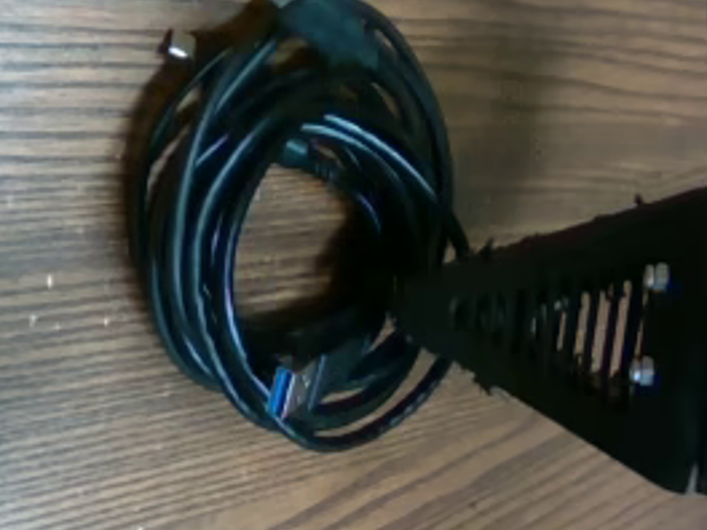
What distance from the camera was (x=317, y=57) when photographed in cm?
23.2

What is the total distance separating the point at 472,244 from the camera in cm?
30.8

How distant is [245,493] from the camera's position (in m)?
0.265

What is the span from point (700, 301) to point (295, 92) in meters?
0.106

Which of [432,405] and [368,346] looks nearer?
[368,346]

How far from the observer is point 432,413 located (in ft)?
1.022

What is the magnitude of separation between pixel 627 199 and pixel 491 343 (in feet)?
0.513

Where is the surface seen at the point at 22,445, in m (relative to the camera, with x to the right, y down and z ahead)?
(-0.086, 0.047, 0.216)

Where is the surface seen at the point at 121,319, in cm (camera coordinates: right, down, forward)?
(-6.2, 1.5, 22.8)

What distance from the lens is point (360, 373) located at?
0.860 feet

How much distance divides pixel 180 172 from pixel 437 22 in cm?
11.0

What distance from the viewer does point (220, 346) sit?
0.733 ft

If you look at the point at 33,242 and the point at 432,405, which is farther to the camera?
the point at 432,405

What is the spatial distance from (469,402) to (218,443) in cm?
10.6

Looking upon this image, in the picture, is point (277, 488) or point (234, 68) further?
point (277, 488)

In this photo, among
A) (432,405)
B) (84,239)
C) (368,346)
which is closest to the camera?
(84,239)

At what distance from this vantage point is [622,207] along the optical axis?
14.01 inches

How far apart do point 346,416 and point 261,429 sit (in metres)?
0.027

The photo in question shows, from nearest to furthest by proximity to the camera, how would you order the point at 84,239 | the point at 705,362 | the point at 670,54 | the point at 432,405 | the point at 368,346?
the point at 705,362 < the point at 84,239 < the point at 368,346 < the point at 432,405 < the point at 670,54

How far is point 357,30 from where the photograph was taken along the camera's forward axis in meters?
0.236

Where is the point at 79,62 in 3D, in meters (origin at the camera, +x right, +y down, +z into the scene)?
(-0.067, -0.049, 0.208)

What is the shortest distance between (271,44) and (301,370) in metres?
0.086

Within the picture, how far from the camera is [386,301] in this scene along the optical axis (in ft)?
0.874
